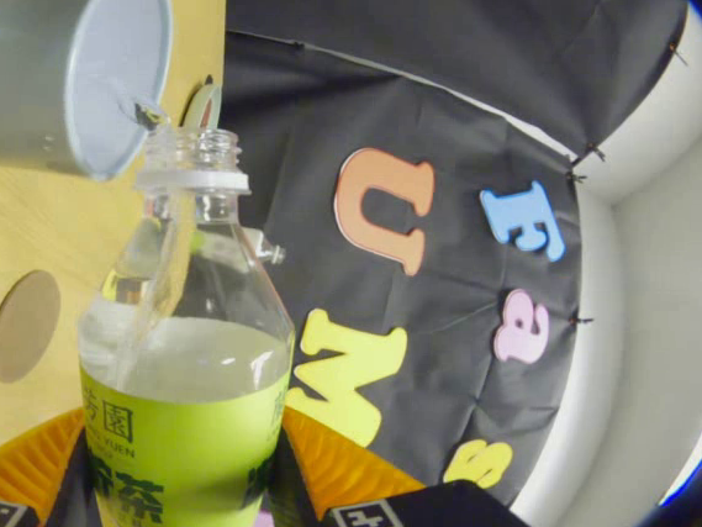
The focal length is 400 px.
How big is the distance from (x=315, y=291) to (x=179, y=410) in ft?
2.579

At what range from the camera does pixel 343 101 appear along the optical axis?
37.95 inches

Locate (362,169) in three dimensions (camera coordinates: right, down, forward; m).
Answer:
(0.038, -0.256, 0.956)

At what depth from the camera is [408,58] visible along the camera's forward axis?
3.283ft

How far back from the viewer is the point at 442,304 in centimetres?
101.1

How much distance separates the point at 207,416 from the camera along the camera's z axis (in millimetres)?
86

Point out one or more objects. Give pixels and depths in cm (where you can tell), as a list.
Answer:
- clear bottle [183, 378]
- black cloth wall [436, 20]: 87.1 cm
- white wall [670, 290]
- grey mug [4, 75]
- round brown coaster [25, 326]

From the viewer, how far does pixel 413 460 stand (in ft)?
3.050

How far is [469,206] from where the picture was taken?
1095 mm

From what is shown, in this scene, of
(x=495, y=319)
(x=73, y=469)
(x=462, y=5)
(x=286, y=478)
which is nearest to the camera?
(x=73, y=469)

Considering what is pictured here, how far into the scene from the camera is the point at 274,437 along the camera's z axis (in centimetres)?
11.0

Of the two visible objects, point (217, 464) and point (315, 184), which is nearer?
point (217, 464)

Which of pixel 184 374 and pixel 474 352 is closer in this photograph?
pixel 184 374

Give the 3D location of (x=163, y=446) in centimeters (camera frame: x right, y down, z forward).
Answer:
(-4.2, 5.4, 8.3)

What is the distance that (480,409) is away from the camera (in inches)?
40.74

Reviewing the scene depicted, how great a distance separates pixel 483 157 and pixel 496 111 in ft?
0.769

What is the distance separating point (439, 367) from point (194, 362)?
3.229ft

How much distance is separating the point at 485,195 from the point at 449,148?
0.185 metres
